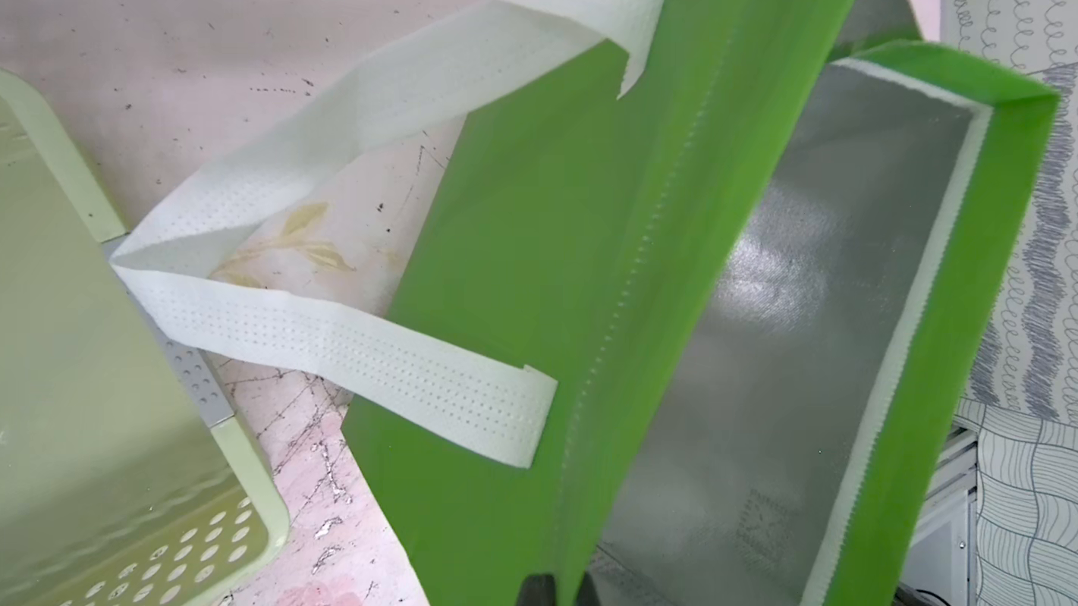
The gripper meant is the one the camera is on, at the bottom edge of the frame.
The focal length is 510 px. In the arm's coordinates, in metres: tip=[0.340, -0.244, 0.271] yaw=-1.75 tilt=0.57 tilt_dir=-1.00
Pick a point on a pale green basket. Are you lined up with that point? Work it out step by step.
Pale green basket: at (60, 502)
Spot straight below the gripper: (507, 538)
Gap right in the picture ≈ -0.162 m
Gap up in the picture ≈ -0.055 m, after correcting for the viewing angle (in raw pixels, the point is above the landing spot)
Picture right, in the arm's axes = (cos(yaw), sin(yaw)) = (cos(-1.75), sin(-1.75)) = (-0.178, -0.984)
Picture up, in the arm's axes = (-sin(yaw), cos(yaw)) = (0.984, -0.178)
Move = gap right * picture right + gap up * picture up = -0.162 * (-0.178, -0.984) + (-0.055) * (0.984, -0.178) = (-0.025, 0.169) m
Goal = tip + move = (0.340, -0.244) + (-0.025, 0.169) = (0.315, -0.075) m
Distance to move = sqrt((-0.025)^2 + 0.169^2) = 0.171 m
Lined up (within 0.02 m)? 0.171 >= 0.02, so no
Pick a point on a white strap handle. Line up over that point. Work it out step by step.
White strap handle: at (480, 385)
Spot straight below the gripper: (507, 538)
Gap right in the picture ≈ -0.003 m
Gap up in the picture ≈ 0.032 m
Picture right, in the arm's axes = (cos(yaw), sin(yaw)) = (cos(-1.75), sin(-1.75)) = (-0.178, -0.984)
Picture up, in the arm's axes = (-sin(yaw), cos(yaw)) = (0.984, -0.178)
Move = gap right * picture right + gap up * picture up = -0.003 * (-0.178, -0.984) + 0.032 * (0.984, -0.178) = (0.032, -0.003) m
Goal = tip + move = (0.340, -0.244) + (0.032, -0.003) = (0.372, -0.247) m
Distance to move = sqrt(0.032^2 + (-0.003)^2) = 0.032 m
Already lined up (within 0.02 m)? 0.032 >= 0.02, so no
